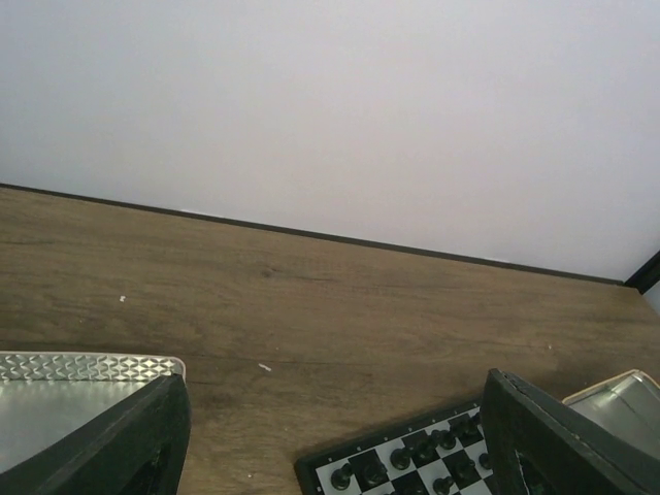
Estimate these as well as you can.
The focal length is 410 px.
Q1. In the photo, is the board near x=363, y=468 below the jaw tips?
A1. yes

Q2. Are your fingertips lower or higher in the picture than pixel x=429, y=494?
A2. higher

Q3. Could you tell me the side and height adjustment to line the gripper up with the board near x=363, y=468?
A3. 0.027 m right, 0.272 m down

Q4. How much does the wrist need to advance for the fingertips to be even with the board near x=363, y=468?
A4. approximately 0.184 m

